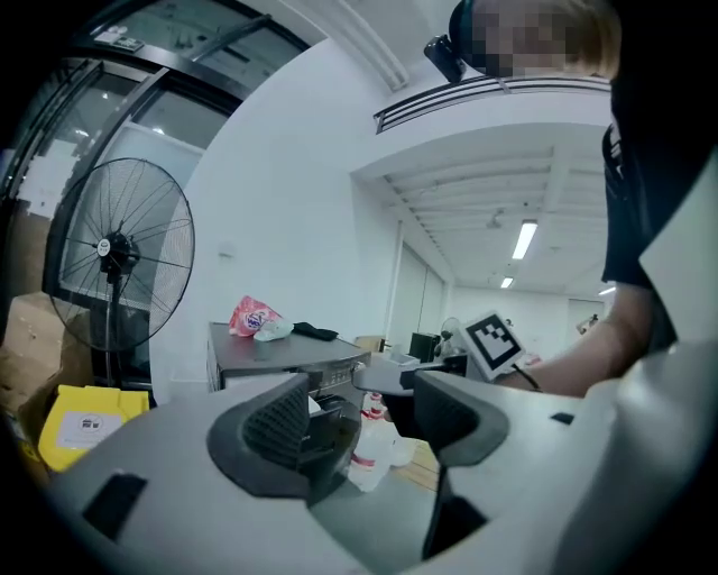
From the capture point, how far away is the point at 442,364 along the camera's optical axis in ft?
0.482

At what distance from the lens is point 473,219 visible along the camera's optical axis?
89.49 inches

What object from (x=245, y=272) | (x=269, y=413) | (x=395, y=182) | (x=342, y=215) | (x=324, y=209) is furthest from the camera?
(x=395, y=182)

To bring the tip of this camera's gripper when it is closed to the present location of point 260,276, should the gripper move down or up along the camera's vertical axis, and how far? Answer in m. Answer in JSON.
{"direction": "up", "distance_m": 0.127}

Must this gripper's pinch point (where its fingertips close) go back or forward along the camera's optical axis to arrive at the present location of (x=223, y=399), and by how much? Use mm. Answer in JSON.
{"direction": "back", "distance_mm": 61}

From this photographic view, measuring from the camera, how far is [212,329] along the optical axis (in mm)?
542

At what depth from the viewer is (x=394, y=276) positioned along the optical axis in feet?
7.827

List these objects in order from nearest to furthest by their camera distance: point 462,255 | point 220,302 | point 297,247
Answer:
1. point 220,302
2. point 297,247
3. point 462,255

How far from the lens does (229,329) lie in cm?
60.3

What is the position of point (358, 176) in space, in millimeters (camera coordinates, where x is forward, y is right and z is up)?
(1689, -29, 1234)

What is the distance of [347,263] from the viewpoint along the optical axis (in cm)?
170.1

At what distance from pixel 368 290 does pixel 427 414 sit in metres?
1.929

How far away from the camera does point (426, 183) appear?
6.203ft

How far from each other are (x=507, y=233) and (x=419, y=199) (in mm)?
1674

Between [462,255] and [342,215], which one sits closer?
[342,215]

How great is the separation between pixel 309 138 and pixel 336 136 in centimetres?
38.9

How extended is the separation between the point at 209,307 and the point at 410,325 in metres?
3.158

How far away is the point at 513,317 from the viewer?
407.3 centimetres

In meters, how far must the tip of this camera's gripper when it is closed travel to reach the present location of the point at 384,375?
0.042

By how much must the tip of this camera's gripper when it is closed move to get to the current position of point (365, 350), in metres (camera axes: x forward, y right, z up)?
(0.638, 0.011, -0.239)

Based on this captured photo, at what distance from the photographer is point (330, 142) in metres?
1.383

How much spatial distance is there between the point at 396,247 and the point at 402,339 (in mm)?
1690

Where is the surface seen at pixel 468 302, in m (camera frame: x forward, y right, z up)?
(4.941, 3.481, -0.494)

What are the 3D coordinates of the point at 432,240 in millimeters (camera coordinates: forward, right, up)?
(3369, 1518, 991)

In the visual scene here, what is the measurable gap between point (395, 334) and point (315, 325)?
1745mm

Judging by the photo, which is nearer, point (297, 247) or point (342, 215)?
point (297, 247)
